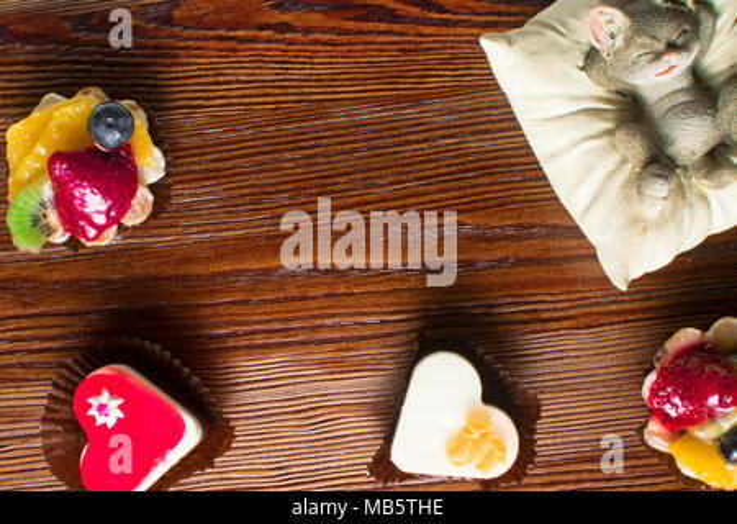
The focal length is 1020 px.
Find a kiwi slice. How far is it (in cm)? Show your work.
Location: (31, 216)
Edge pixels: (27, 249), (38, 180)
Size in pixels = √((38 - 27)² + (249 - 180)²) = 70 px
True size ≈ 2.4 cm
Distance from the camera = focal length × true size / size in pixels = 1020 × 2.4 / 70 = 35.0 cm
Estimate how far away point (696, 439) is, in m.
0.343
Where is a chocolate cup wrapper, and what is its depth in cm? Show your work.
Location: (159, 374)
Edge pixels: (45, 410), (220, 408)
Size in pixels = √((220 - 45)² + (410 - 408)²) = 175 px
True size ≈ 6.4 cm
Distance from the camera = focal length × true size / size in pixels = 1020 × 6.4 / 175 = 37.3 cm
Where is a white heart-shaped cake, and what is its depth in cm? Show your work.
Location: (452, 423)
Edge pixels: (415, 365), (488, 477)
Size in pixels = √((488 - 415)² + (477 - 365)²) = 134 px
True size ≈ 4.7 cm
Distance from the camera = focal length × true size / size in pixels = 1020 × 4.7 / 134 = 35.8 cm
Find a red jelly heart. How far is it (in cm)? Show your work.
Location: (130, 429)
Edge pixels: (97, 370), (156, 480)
Size in pixels = √((156 - 97)² + (480 - 370)²) = 125 px
True size ≈ 4.3 cm
Distance from the camera = focal length × true size / size in pixels = 1020 × 4.3 / 125 = 35.1 cm
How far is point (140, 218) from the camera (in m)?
0.366
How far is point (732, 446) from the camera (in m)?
0.329
